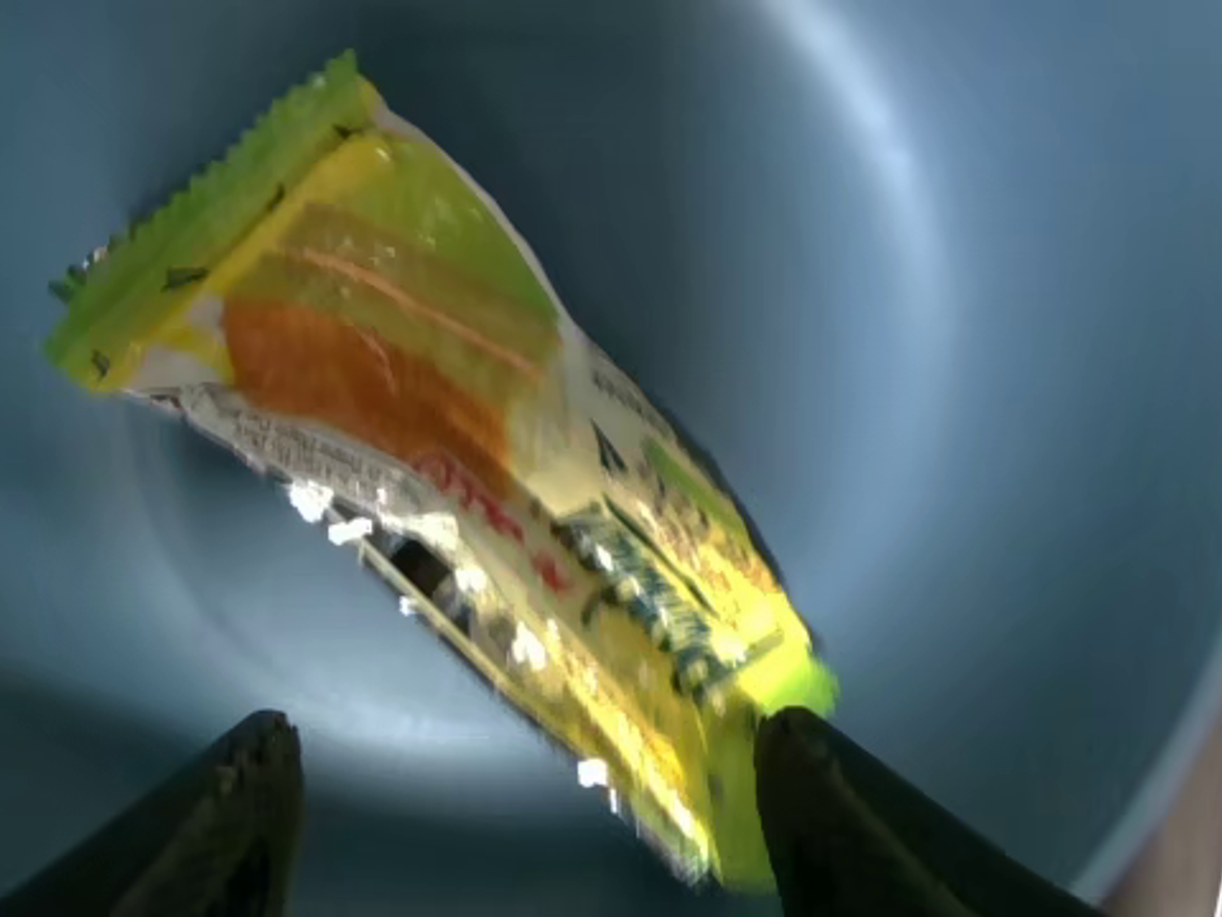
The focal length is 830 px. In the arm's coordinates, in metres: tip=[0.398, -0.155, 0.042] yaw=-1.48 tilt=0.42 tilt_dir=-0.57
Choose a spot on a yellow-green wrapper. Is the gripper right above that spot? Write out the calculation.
Yellow-green wrapper: pixel (464, 485)
Going straight down, the gripper lands at: (444, 624)
Error right in the picture: about -0.001 m
Error up in the picture: about 0.028 m
Picture right, in the arm's axes = (cos(yaw), sin(yaw)) = (cos(-1.48), sin(-1.48)) = (0.091, -0.996)
Picture up, in the arm's axes = (-sin(yaw), cos(yaw)) = (0.996, 0.091)
Move = error right * picture right + error up * picture up = -0.001 * (0.091, -0.996) + 0.028 * (0.996, 0.091) = (0.028, 0.004) m
Target = tip + move = (0.398, -0.155) + (0.028, 0.004) = (0.426, -0.151) m
Length of the move = sqrt(0.028^2 + 0.004^2) = 0.028 m
Lined up (within 0.02 m)? 0.028 >= 0.02, so no
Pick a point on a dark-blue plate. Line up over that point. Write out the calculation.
Dark-blue plate: pixel (1027, 304)
Going straight down, the gripper lands at: (444, 624)
Error right in the picture: about 0.088 m
Error up in the picture: about 0.054 m
Picture right, in the arm's axes = (cos(yaw), sin(yaw)) = (cos(-1.48), sin(-1.48)) = (0.091, -0.996)
Picture up, in the arm's axes = (-sin(yaw), cos(yaw)) = (0.996, 0.091)
Move = error right * picture right + error up * picture up = 0.088 * (0.091, -0.996) + 0.054 * (0.996, 0.091) = (0.062, -0.083) m
Target = tip + move = (0.398, -0.155) + (0.062, -0.083) = (0.460, -0.238) m
Length of the move = sqrt(0.062^2 + (-0.083)^2) = 0.104 m
Lined up to begin with (within 0.02 m)? 0.104 >= 0.02, so no
